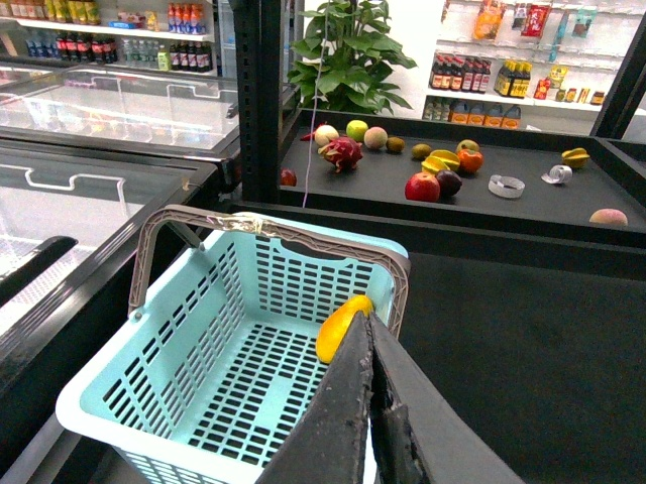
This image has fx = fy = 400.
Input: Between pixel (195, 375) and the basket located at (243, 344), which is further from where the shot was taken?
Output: the basket located at (243, 344)
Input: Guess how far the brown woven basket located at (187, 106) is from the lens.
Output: There isn't a brown woven basket in this view.
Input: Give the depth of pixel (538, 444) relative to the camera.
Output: roughly 56.7 cm
